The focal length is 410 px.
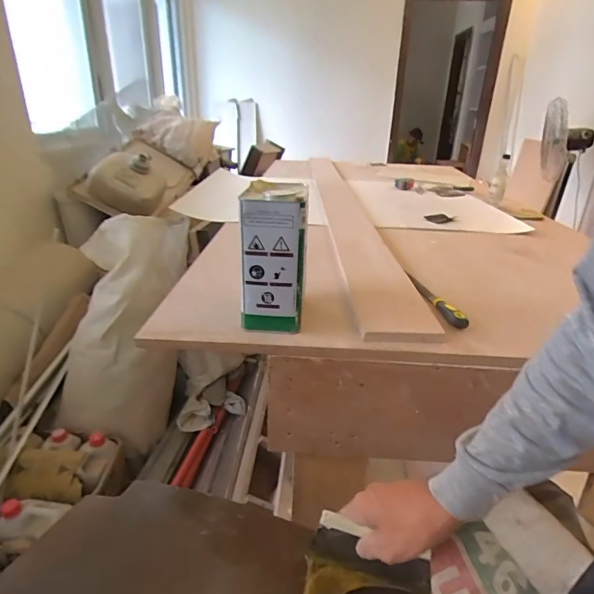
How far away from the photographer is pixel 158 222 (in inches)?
55.93

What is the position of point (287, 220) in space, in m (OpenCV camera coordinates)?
(-0.015, -0.117, 0.632)

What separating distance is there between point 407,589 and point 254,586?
181 mm

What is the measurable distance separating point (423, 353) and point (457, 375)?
0.230ft

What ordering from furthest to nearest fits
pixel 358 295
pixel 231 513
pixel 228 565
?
pixel 358 295 → pixel 231 513 → pixel 228 565

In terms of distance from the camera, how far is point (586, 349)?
35.4cm

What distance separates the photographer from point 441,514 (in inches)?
16.09

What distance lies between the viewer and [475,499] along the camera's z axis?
394 millimetres

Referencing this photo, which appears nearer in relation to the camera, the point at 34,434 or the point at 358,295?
the point at 358,295

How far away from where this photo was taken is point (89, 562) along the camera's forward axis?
1.669ft

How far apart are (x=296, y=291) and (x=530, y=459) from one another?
15.95 inches

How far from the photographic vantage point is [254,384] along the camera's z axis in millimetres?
1623

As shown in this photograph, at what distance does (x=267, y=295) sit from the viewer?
2.237ft

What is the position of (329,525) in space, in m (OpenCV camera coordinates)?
(0.038, 0.263, 0.474)

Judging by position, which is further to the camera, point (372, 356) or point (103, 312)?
point (103, 312)

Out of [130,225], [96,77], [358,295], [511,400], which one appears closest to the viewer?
[511,400]

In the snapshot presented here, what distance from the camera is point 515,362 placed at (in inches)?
26.23

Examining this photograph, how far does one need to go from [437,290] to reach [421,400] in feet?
1.00

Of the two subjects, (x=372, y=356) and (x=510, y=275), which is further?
(x=510, y=275)

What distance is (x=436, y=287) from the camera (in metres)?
0.93

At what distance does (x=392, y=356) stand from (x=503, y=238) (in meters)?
0.82

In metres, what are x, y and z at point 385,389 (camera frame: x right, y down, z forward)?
(0.152, 0.159, 0.707)

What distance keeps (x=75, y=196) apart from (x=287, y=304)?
176.5 centimetres
